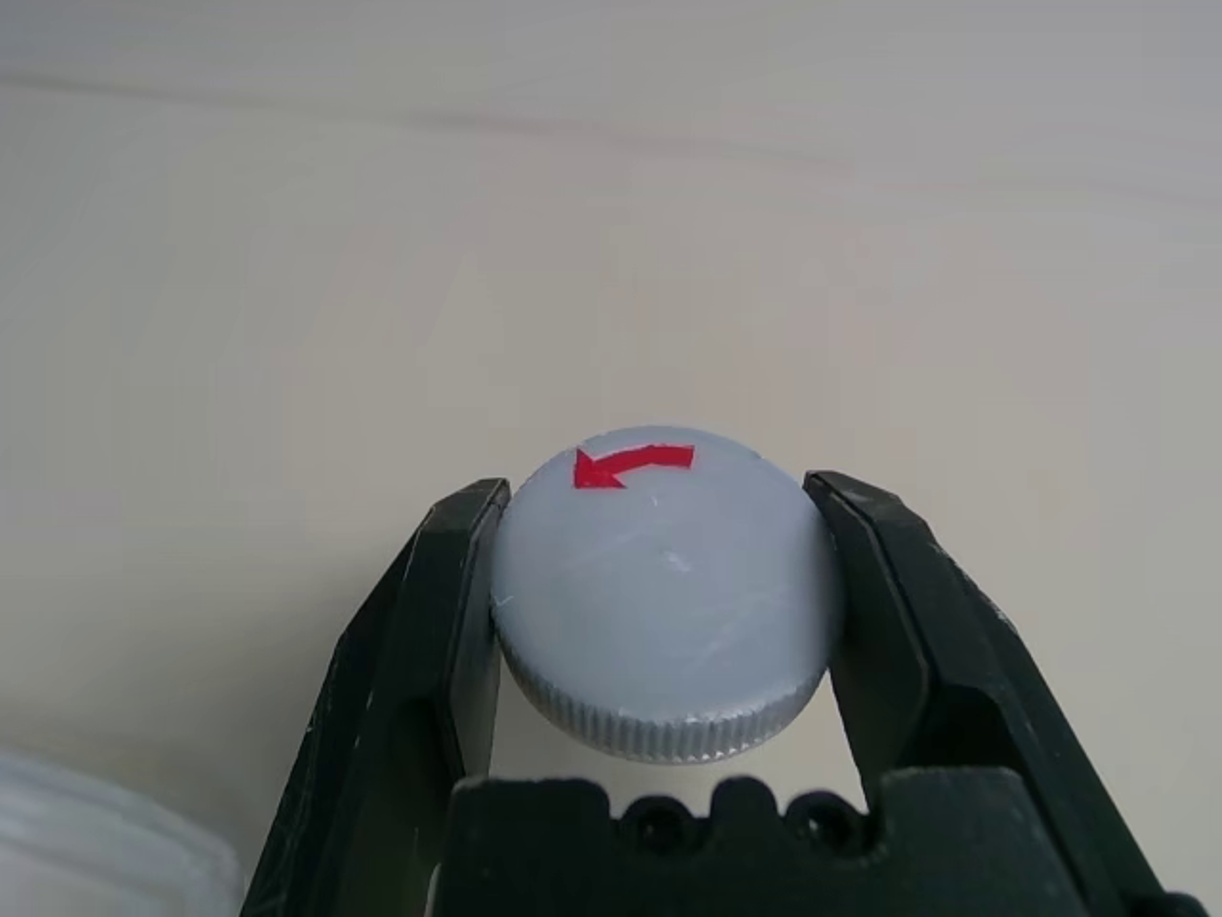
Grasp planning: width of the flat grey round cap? 47 mm
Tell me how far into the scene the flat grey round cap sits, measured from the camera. 103 mm
